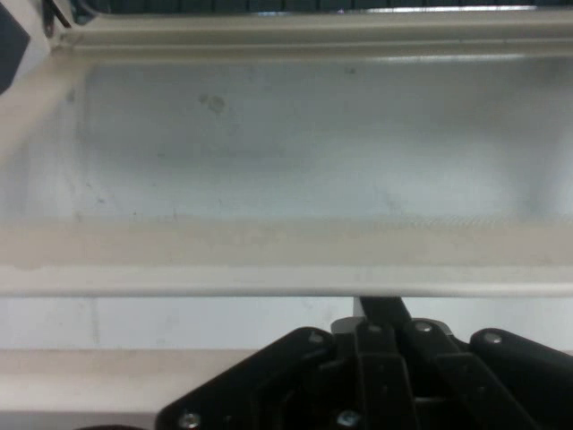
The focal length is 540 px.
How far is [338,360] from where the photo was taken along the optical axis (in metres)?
0.127

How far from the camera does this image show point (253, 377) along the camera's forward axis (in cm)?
11.5

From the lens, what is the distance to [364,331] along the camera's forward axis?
0.134m

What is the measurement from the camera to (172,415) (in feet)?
0.336

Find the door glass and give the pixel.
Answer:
(287,144)

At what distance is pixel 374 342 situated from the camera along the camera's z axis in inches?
5.07

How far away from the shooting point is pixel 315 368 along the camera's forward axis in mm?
126

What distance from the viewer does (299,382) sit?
0.125 metres

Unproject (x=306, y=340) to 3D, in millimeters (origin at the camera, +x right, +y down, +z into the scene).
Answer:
(5, 31, 131)

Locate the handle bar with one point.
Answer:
(287,259)

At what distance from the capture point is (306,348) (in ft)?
0.416
